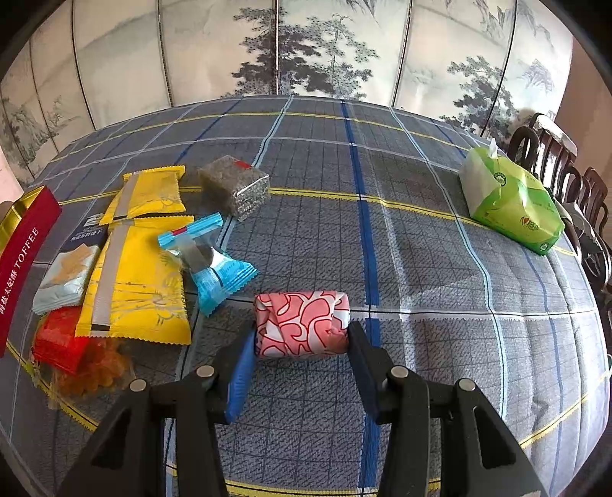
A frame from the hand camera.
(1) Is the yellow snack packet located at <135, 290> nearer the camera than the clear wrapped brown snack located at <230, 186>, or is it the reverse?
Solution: The yellow snack packet.
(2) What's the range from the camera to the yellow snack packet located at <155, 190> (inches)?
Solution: 6.5 in.
